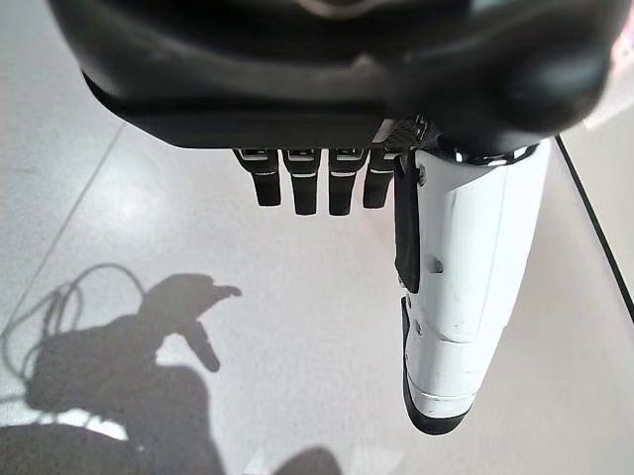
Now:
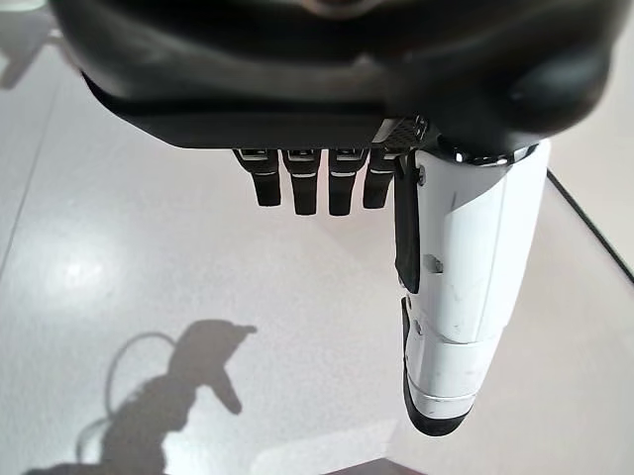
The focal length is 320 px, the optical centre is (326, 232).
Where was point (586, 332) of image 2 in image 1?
[602, 421]
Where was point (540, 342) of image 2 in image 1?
[554, 416]
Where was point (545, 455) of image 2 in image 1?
out of view
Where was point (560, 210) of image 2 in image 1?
[605, 289]
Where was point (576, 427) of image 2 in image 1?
out of view
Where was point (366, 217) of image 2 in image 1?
hidden
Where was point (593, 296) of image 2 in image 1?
[617, 386]
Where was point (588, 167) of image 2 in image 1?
out of view
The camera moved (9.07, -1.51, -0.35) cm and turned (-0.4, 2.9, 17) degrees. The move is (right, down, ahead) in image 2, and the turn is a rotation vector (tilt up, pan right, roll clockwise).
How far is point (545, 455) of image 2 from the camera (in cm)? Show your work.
In image 1: out of view, so can't triangulate
Estimated depth: about 74.4 cm
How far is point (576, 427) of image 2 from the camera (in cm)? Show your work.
In image 1: out of view, so can't triangulate
Estimated depth: about 81.6 cm
